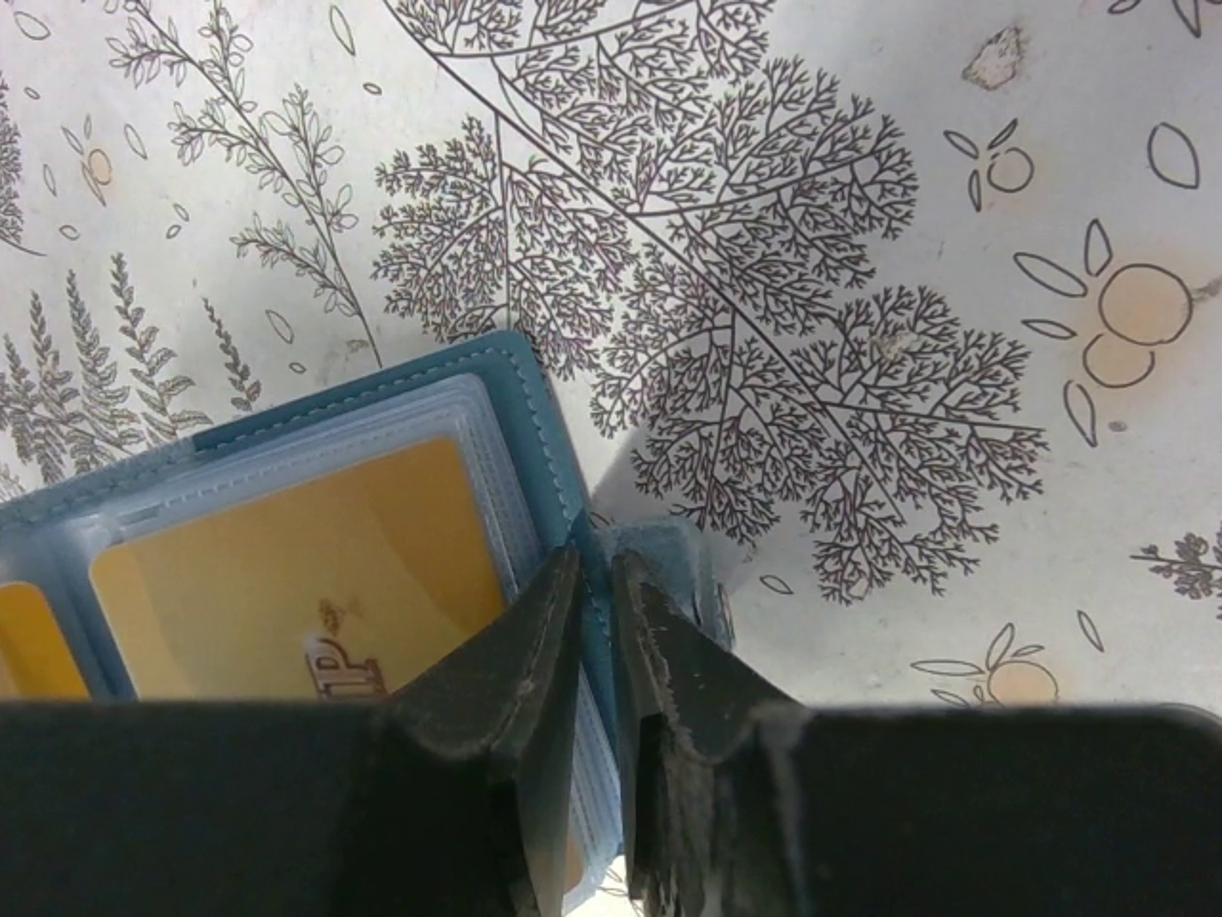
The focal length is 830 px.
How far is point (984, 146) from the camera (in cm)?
10.8
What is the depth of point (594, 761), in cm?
15.2
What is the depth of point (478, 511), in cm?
14.5
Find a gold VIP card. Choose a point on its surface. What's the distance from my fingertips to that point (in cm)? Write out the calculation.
Where the fingertips would meet: pixel (595, 569), depth ≈ 14.9 cm
Gold VIP card: pixel (308, 593), depth ≈ 14.0 cm
Ahead = object depth − fingertip depth = 14.0 − 14.9 = -0.9 cm
Right of the fingertips ≈ -4.9 cm
Down from the fingertips ≈ 0.3 cm
Straight-line distance = √(ahead² + right² + down²) = √((-0.9)² + (-4.9)² + 0.3²) = 5.0 cm
